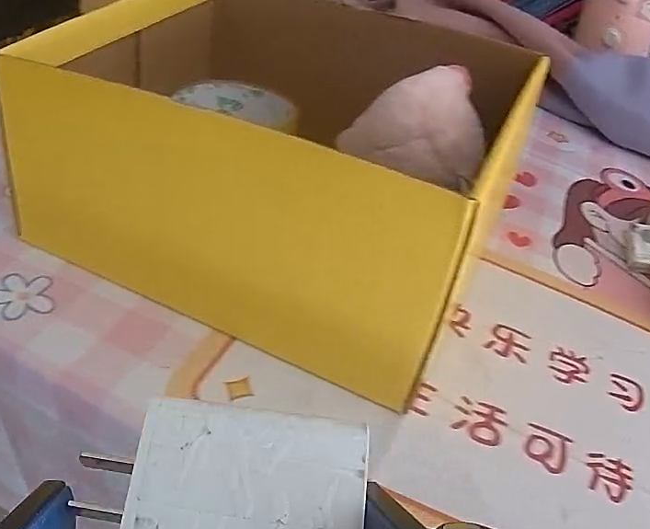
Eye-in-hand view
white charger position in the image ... (244,517)
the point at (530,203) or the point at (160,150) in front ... the point at (160,150)
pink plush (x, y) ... (418,136)
